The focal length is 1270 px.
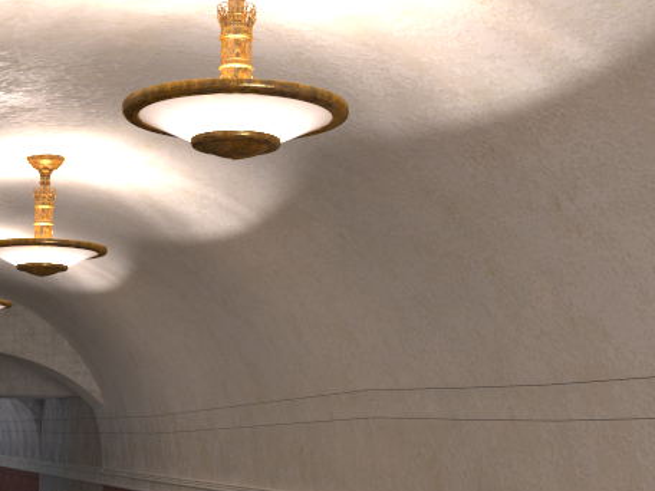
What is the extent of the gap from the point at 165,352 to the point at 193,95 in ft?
34.7

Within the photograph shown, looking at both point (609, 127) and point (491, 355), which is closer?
point (609, 127)

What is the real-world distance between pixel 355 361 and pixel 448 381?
1.51m

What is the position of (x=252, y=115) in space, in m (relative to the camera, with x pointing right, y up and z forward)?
(-0.32, 0.55, 5.38)

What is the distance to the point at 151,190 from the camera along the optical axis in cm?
1086

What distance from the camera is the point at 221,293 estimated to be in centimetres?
1255

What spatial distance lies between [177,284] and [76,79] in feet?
18.8

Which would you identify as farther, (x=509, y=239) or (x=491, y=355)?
(x=491, y=355)

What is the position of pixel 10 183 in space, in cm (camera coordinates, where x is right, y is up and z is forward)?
(-279, 55, 1123)

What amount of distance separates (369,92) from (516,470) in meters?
3.00

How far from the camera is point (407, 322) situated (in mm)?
9589

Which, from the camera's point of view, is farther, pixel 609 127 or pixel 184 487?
pixel 184 487

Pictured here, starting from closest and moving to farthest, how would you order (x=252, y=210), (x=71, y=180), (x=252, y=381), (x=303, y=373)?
(x=252, y=210)
(x=71, y=180)
(x=303, y=373)
(x=252, y=381)

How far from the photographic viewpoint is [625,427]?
7534 millimetres

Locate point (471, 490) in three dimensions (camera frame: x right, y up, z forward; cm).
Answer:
(105, -178, 934)

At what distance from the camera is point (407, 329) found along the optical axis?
965cm

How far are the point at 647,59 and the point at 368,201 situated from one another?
10.9 feet

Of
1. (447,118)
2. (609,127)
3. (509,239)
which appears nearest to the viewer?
(609,127)

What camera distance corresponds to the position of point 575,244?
285 inches

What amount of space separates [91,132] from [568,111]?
13.7ft

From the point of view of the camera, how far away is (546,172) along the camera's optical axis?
22.9 ft

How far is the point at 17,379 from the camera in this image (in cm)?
2167

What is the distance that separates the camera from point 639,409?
737 cm
